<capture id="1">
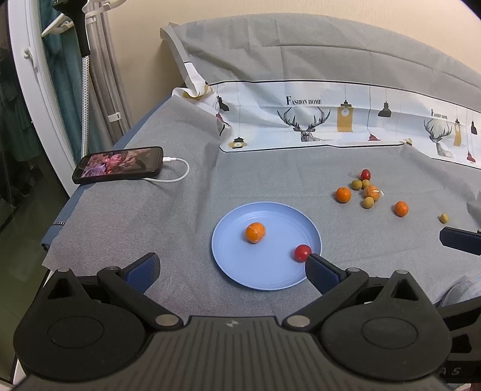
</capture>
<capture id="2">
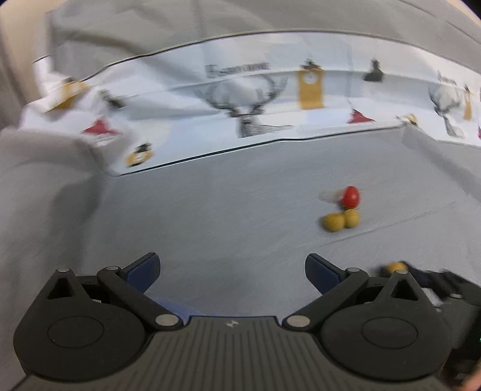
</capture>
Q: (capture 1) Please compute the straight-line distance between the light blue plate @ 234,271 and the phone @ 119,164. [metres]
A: 0.262 metres.
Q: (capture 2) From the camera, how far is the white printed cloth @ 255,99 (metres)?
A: 0.448 metres.
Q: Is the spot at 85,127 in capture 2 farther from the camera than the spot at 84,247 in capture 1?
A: Yes.
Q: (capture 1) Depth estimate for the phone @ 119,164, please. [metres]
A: 0.332 metres.
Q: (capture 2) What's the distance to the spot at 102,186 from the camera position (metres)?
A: 0.353 metres.
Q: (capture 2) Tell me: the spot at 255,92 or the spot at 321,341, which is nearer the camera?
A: The spot at 321,341.
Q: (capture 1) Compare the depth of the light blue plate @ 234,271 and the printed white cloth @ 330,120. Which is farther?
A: The printed white cloth.
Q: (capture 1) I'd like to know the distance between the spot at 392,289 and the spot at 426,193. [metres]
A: 0.638 metres.
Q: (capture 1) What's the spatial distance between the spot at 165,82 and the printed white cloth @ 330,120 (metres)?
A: 0.715 metres.
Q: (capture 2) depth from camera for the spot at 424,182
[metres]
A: 0.308 metres.
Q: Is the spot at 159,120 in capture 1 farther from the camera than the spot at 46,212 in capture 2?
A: Yes.
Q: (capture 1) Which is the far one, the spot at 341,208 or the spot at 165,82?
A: The spot at 165,82.
